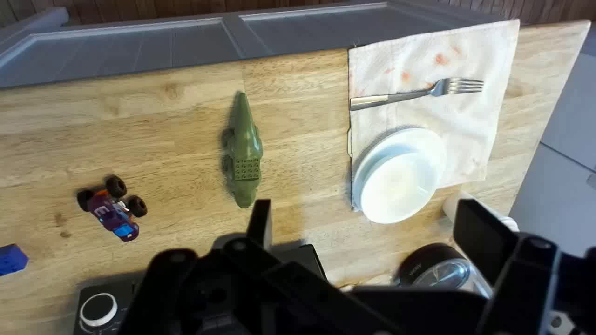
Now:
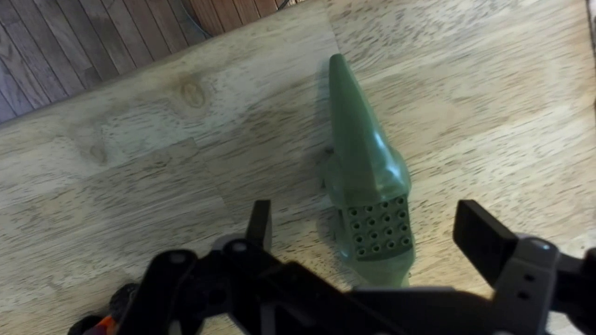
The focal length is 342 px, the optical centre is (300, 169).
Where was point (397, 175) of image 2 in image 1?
[258, 149]
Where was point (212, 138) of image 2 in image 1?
[175, 114]
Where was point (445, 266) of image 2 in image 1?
[275, 190]
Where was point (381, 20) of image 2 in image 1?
[265, 80]
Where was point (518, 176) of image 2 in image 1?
[313, 155]
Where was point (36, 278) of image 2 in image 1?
[58, 165]
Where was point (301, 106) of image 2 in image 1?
[222, 108]
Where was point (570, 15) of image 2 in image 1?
[341, 95]
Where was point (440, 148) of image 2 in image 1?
[281, 137]
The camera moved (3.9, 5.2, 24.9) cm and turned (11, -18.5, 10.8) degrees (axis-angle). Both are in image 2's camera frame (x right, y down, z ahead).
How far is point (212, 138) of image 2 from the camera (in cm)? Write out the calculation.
In image 1: (175, 114)
Lens distortion: small
Corrected for the turn = (175, 114) rotated by (-11, 18.5, -10.8) degrees = (289, 194)
Disparity in x = 289 - 212 = 77 px
Pixels from centre = 289 - 300 = -11 px
Depth = (focal length * move right - pixels from centre * move ahead) / disparity = (342 * 3.9 - (-11) * 24.9) / 77 = (1333.8 - (-273.9)) / 77 = 1607.7 / 77 = 20.9 cm
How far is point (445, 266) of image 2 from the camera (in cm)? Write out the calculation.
In image 1: (275, 190)
Lens distortion: small
Corrected for the turn = (275, 190) rotated by (-11, 18.5, -10.8) degrees = (399, 253)
Disparity in x = 399 - 445 = -46 px
Pixels from centre = 399 - 300 = 99 px
Depth = (focal length * move right - pixels from centre * move ahead) / disparity = (342 * 3.9 - 99 * 24.9) / (-46) = (1333.8 - 2465.1) / (-46) = -1131.3 / (-46) = 24.6 cm
